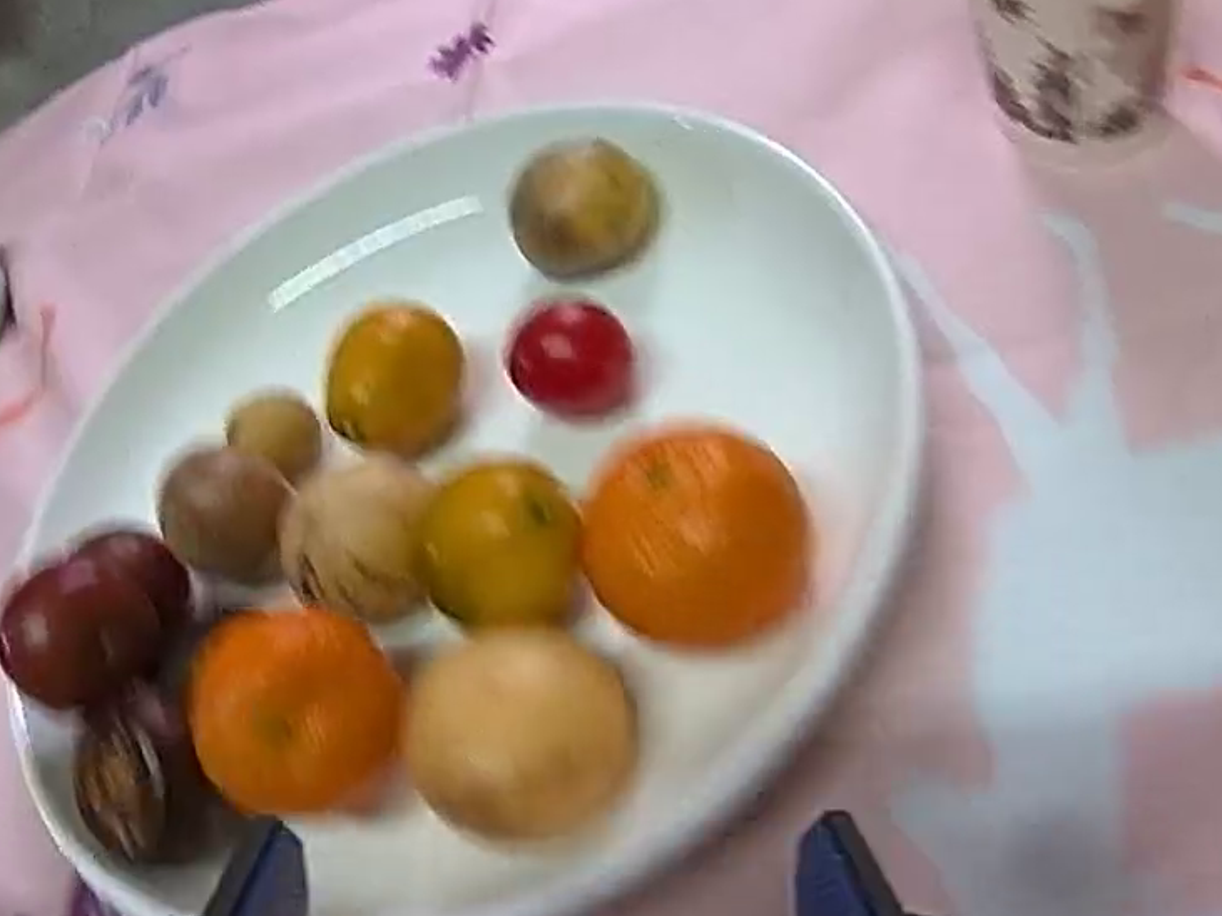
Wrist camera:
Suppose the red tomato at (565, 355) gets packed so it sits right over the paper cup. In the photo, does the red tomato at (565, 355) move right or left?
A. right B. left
A.
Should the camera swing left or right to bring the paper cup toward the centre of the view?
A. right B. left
A.
